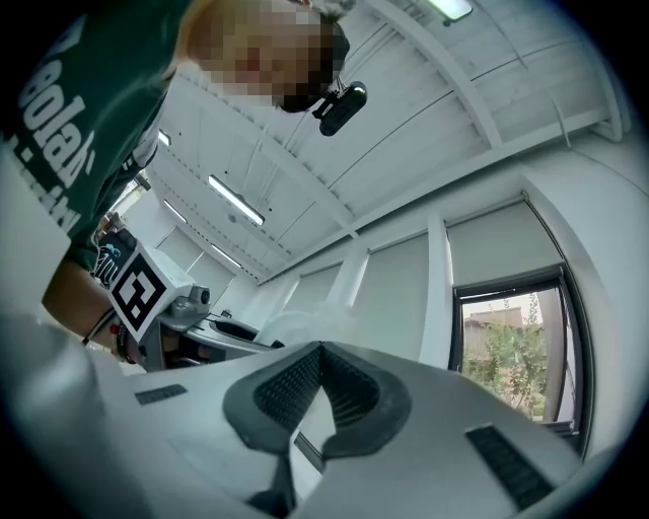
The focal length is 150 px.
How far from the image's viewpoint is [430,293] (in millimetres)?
702

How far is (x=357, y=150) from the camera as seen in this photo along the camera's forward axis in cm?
113.8

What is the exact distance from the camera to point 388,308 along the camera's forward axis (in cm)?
105.7

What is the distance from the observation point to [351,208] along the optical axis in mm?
1647

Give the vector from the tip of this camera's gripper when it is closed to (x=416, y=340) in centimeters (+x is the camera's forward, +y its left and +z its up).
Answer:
(64.9, -53.6, -39.1)

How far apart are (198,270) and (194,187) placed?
271.8 cm

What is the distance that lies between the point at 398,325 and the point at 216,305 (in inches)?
195.70

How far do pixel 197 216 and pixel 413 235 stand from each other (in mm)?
4796

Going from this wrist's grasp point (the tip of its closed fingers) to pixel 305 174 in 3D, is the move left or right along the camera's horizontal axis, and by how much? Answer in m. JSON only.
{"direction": "left", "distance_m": 0.187}

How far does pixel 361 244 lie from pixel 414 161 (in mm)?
963

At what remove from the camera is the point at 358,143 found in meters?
1.08

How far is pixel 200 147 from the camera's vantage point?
160.7 centimetres

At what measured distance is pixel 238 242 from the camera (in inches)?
134.51

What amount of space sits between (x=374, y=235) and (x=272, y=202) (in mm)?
1477

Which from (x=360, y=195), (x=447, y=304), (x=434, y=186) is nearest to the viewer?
(x=447, y=304)

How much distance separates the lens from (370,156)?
1136 mm

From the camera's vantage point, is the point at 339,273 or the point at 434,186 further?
the point at 339,273

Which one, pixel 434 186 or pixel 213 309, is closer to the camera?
pixel 434 186

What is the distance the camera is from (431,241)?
88.4 cm

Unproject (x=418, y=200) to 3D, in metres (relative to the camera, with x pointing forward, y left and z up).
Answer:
(1.234, -0.866, 0.585)

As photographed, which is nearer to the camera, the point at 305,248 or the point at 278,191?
the point at 278,191

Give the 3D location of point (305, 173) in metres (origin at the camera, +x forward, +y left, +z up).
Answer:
(1.439, 0.195, 0.920)

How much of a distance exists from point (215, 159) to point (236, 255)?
8.326 ft

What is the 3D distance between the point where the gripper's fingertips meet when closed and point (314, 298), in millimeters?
1844

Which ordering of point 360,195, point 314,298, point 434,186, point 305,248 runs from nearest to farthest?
1. point 434,186
2. point 360,195
3. point 314,298
4. point 305,248

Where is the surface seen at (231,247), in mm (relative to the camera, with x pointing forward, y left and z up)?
(3716, 2478, 411)

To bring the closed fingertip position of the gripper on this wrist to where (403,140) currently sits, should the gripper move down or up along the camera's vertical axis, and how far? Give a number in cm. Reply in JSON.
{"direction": "up", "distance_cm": 101.2}
